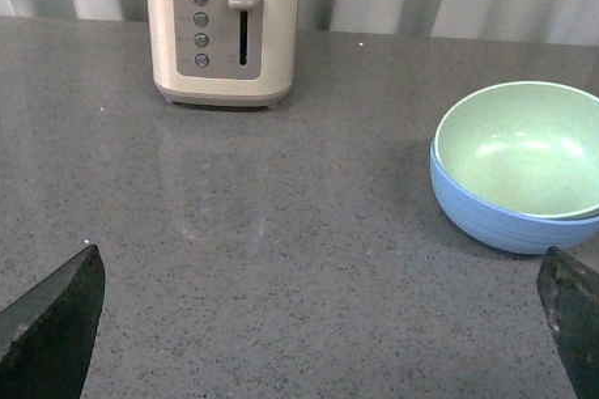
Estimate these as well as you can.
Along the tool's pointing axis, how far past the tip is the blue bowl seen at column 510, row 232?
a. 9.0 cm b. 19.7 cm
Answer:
b
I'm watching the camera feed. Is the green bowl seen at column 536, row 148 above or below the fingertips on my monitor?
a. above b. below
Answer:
a
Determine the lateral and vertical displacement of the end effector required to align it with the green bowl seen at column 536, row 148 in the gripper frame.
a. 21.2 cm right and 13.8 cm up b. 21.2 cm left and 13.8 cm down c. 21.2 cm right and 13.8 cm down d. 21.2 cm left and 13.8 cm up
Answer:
c
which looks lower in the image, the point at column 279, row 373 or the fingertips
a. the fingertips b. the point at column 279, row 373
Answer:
b
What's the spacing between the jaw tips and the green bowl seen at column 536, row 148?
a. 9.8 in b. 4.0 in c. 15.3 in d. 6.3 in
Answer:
c
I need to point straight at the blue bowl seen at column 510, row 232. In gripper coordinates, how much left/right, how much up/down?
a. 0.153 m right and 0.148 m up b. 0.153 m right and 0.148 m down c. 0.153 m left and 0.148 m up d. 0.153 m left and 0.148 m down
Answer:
b
